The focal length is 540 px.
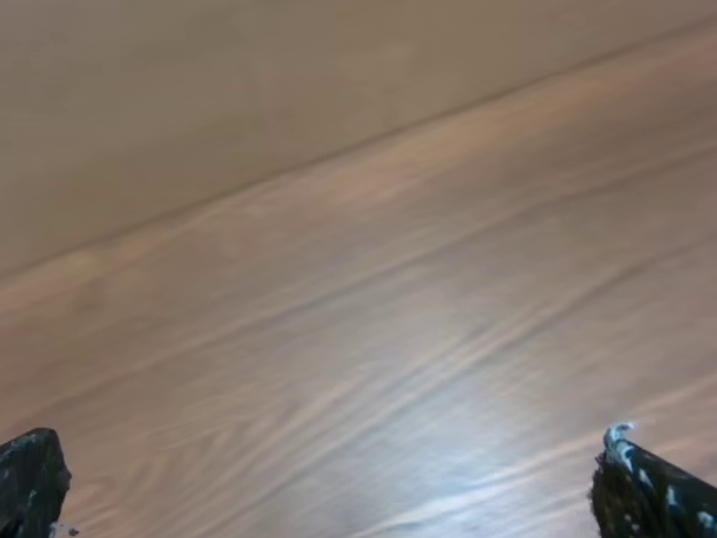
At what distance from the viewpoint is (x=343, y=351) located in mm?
510

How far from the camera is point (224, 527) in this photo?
43.9cm

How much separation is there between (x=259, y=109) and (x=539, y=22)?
0.32 meters

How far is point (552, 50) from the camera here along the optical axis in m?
0.64

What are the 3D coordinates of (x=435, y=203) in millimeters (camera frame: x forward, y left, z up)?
(589, -82, 71)

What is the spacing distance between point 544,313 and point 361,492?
0.23 metres

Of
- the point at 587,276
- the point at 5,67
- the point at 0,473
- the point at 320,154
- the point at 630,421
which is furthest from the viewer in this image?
the point at 320,154

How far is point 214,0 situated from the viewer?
431 mm

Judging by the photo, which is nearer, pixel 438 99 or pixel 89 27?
pixel 89 27

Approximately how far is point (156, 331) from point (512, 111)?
47.1cm

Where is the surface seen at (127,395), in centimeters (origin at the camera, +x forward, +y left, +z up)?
(50.0, 21.7, -11.8)

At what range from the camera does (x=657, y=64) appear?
0.67m

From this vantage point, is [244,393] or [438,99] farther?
[438,99]

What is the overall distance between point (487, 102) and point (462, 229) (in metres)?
0.19

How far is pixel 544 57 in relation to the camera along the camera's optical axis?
2.100 ft

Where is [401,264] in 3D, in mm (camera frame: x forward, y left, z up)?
(553, -43, 4)

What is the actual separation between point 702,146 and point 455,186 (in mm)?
276

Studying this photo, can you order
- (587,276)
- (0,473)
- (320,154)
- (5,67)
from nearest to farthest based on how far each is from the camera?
1. (0,473)
2. (5,67)
3. (587,276)
4. (320,154)

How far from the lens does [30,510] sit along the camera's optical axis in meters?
0.08

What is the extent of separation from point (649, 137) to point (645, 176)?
0.186 ft

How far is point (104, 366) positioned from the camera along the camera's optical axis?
514mm

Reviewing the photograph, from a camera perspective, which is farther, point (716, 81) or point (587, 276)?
point (716, 81)

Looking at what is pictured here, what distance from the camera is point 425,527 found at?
0.43 metres
